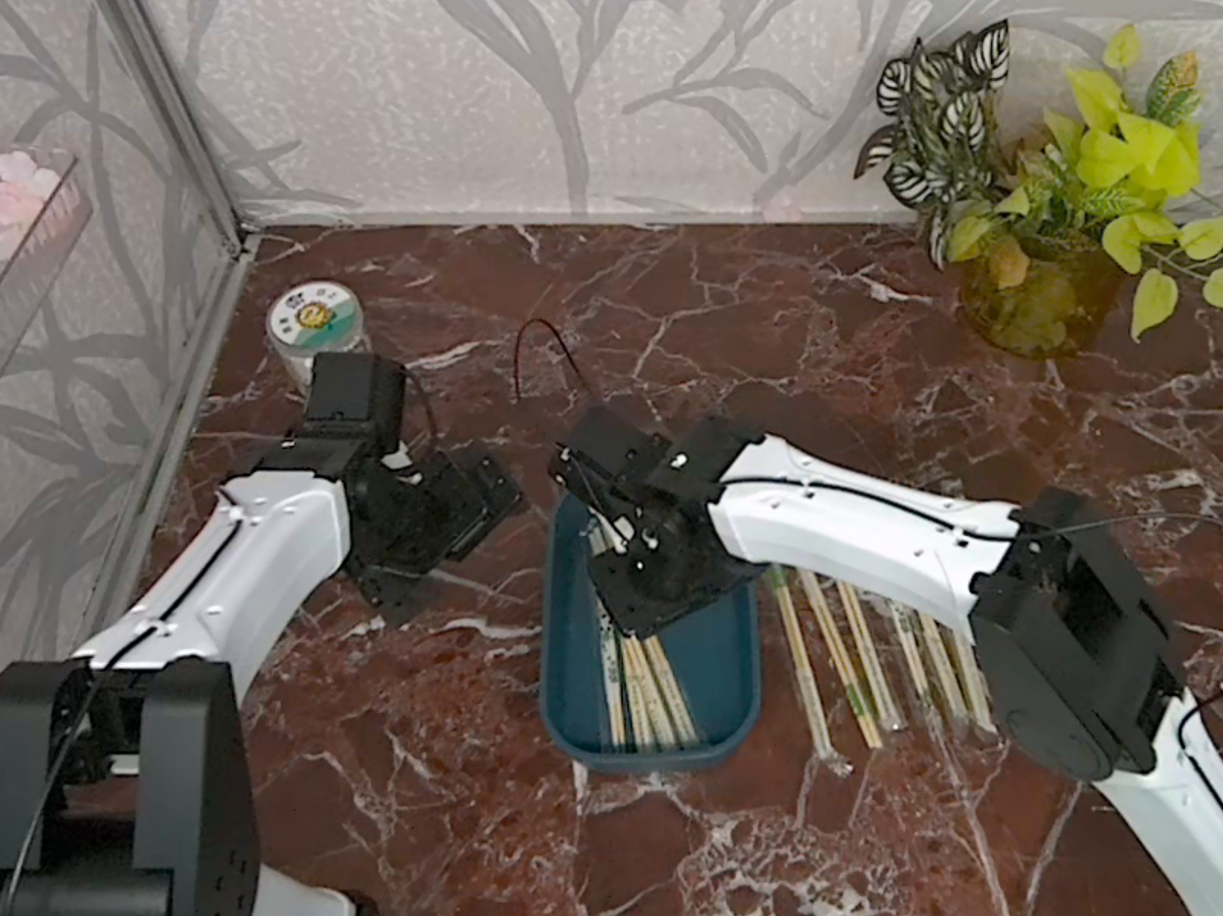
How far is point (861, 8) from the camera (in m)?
1.08
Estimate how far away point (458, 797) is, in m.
0.85
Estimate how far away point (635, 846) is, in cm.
82.7
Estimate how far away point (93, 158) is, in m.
1.03
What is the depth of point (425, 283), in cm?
118.4
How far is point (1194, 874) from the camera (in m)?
0.62
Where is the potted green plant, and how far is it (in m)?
(1034, 225), 0.981 m
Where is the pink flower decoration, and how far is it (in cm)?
(14, 200), 77.2 cm
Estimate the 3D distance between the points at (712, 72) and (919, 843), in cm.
71.8
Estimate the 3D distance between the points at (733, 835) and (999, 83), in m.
0.65
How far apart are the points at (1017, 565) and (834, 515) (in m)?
0.10
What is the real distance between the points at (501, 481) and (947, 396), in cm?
46.6
